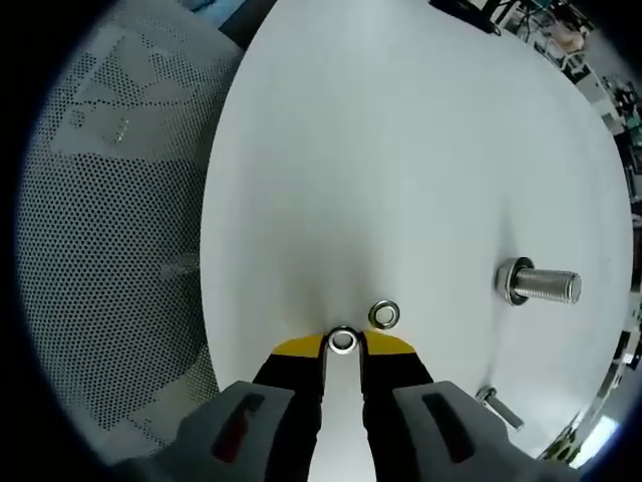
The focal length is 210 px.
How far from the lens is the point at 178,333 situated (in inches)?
4.85

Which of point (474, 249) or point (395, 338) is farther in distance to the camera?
point (474, 249)

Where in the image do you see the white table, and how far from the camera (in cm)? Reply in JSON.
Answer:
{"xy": [401, 151], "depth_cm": 12.8}

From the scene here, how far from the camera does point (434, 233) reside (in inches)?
4.93

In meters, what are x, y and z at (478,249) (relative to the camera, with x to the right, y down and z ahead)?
(0.098, 0.007, 0.125)

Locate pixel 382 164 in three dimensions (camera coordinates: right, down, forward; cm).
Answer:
(2.8, -4.8, 12.7)

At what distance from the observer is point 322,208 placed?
12.6 cm

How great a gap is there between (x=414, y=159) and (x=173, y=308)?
213 millimetres

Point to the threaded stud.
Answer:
(539,285)

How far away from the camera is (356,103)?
13.0 centimetres

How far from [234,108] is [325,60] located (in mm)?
87

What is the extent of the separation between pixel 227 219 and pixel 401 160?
12.1cm

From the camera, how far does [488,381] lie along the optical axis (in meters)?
0.119

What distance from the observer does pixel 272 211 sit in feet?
0.412

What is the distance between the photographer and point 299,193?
0.126 m

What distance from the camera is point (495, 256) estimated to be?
0.410 ft

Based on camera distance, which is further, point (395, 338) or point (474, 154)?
point (474, 154)

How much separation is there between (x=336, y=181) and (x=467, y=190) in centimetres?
9.3

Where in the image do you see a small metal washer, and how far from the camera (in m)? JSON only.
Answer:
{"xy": [342, 339], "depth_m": 0.122}
